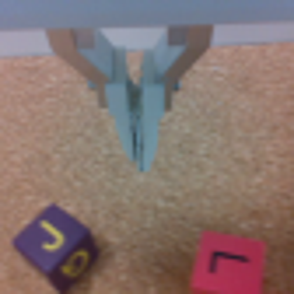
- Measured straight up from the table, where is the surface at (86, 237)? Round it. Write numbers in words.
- three centimetres
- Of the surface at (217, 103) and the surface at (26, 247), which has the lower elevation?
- the surface at (217, 103)
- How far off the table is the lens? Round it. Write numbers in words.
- twenty-three centimetres
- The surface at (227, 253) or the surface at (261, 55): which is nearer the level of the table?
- the surface at (261, 55)
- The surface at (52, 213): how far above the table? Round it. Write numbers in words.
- four centimetres
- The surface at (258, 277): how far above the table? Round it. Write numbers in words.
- four centimetres
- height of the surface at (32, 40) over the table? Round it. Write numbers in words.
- two centimetres
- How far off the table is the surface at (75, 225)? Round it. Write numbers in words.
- four centimetres
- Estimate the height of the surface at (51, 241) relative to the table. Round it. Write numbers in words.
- four centimetres
